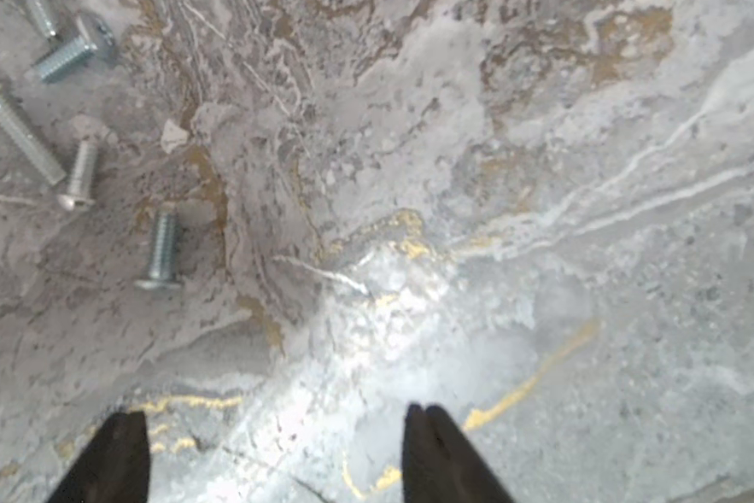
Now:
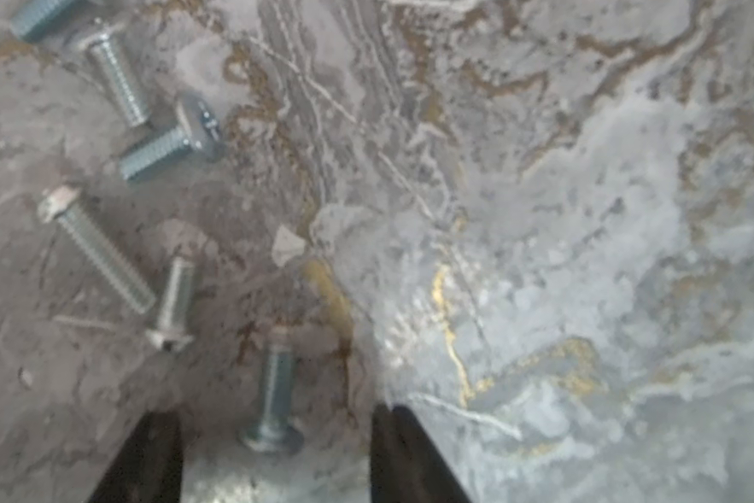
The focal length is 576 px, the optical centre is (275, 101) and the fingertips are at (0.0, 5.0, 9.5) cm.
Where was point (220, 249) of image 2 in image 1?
[119, 139]
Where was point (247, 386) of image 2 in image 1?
[144, 250]
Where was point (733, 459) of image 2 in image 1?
[539, 309]
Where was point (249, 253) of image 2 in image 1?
[143, 142]
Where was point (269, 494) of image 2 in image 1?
[164, 340]
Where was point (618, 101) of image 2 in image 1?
[430, 21]
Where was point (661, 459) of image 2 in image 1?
[481, 309]
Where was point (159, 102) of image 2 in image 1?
[67, 21]
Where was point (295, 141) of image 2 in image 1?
[176, 53]
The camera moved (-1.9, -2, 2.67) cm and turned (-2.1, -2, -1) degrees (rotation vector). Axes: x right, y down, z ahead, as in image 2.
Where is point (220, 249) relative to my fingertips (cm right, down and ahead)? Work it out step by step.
Match in image 1: (119, 139)
Lens distortion: small
Corrected for the turn = (119, 139) rotated by (2.1, 2, 1) degrees = (140, 115)
Shift in y = 115 - 249 = -134 px
Pixels from centre = 115 - 101 = 14 px
Depth = (focal length × move down - pixels from centre × move ahead) / shift = (576 × (-2) - 14 × 2.67) / (-134) = (-1152 - 37.38) / (-134) = -1189.38 / (-134) = 8.9 cm
Right of the camera ≈ -0.8 cm
Down from the camera ≈ 2.1 cm
From the fingertips = (right, down, depth) - fingertips = (-0.8, 2.1, 8.9) - (0.0, 5.0, 9.5) = (-0.8, -2.9, -0.6) cm
Is that point where the fingertips would close? no
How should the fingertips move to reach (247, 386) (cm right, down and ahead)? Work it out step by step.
Match in image 1: (144, 250)
Lens distortion: small
Corrected for the turn = (144, 250) rotated by (2.1, 2, 1) degrees = (164, 225)
Shift in y = 225 - 386 = -161 px
Pixels from centre = 225 - 101 = 124 px
Depth = (focal length × move down - pixels from centre × move ahead) / shift = (576 × (-2) - 124 × 2.67) / (-161) = (-1152 - 331.08) / (-161) = -1483.08 / (-161) = 9.2 cm
Right of the camera ≈ -0.4 cm
Down from the camera ≈ 4.2 cm
From the fingertips = (right, down, depth) - fingertips = (-0.4, 4.2, 9.2) - (0.0, 5.0, 9.5) = (-0.4, -0.8, -0.3) cm
Is that point where the fingertips would close? yes
